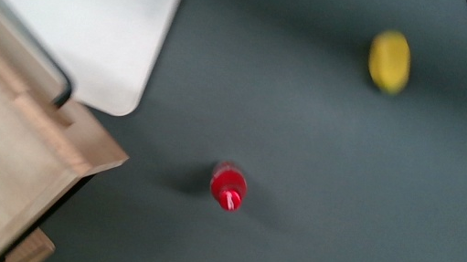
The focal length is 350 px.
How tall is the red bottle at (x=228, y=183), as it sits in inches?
7.4
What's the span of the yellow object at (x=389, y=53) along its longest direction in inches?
3.7
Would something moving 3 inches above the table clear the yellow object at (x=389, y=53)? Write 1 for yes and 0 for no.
1
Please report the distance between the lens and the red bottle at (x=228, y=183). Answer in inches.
18.7
